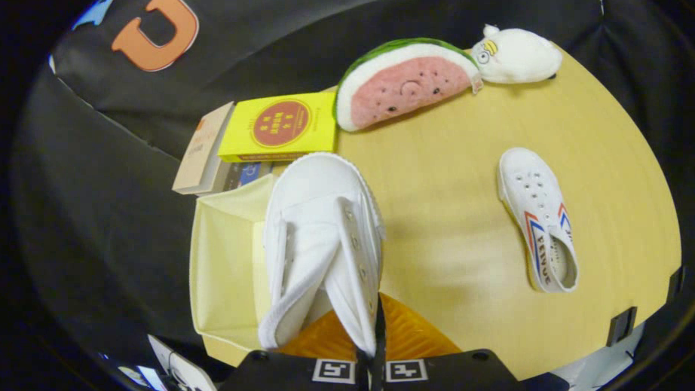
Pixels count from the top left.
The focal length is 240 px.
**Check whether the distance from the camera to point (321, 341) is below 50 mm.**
no

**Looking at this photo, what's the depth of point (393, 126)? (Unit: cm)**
The depth is 46.1 cm.

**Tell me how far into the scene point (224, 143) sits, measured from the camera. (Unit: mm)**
497 mm or so.

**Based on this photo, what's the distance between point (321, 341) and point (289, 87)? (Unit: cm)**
I get 76.6 cm.

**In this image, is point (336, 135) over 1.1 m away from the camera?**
no

